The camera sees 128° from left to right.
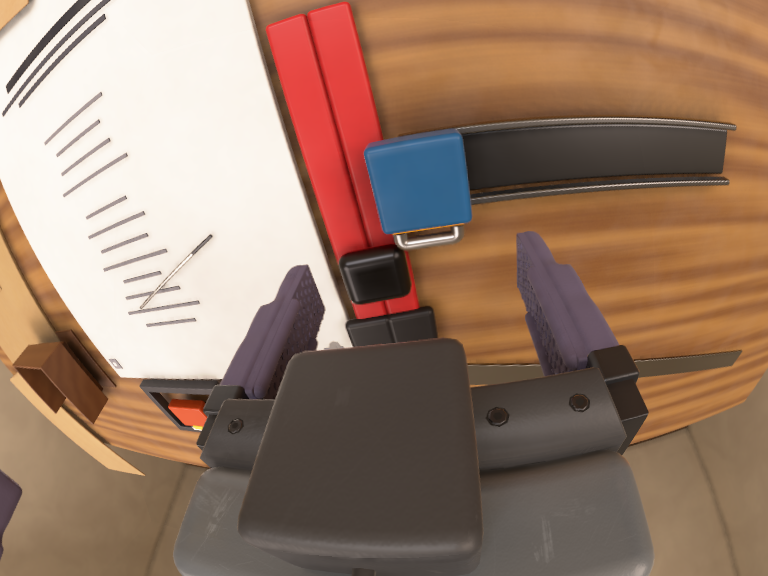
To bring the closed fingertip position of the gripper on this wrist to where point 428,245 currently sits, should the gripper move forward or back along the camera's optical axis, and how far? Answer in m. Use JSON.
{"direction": "forward", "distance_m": 0.077}

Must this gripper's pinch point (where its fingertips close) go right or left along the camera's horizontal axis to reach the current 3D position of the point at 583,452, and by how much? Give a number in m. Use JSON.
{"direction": "right", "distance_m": 0.024}

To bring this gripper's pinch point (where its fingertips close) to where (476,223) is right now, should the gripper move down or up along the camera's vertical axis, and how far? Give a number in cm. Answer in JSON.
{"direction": "up", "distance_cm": 4.5}

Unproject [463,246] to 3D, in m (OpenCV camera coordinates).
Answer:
(0.066, -0.035, 0.280)

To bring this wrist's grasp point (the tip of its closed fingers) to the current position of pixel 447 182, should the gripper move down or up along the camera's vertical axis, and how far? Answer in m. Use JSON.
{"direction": "up", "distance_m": 0.057}

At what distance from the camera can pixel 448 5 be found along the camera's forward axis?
172mm

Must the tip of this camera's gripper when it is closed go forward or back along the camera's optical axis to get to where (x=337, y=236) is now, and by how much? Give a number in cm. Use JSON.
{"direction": "forward", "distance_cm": 11.2}

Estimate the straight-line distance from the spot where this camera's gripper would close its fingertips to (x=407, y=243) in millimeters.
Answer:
81

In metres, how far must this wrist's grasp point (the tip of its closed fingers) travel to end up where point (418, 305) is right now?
0.157

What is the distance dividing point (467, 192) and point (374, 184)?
0.058 metres

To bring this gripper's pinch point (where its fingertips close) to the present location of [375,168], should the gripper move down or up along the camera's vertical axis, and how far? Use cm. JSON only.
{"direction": "up", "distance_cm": 6.5}

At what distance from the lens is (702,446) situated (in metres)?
1.593

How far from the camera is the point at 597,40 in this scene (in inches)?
6.63

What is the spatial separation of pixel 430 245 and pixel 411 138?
0.247ft

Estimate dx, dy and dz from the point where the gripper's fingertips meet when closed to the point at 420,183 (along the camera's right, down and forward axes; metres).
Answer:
(0.008, -0.057, 0.044)

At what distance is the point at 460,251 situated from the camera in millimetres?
283

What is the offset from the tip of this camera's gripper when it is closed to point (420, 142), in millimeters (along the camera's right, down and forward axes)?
(7, -78, 29)

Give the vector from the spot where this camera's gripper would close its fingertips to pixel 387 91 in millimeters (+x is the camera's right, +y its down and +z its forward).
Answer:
(-12, -129, 55)

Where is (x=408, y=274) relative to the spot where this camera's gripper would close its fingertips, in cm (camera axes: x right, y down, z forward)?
(0.6, -0.4, 12.2)

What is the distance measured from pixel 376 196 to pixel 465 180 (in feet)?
0.183
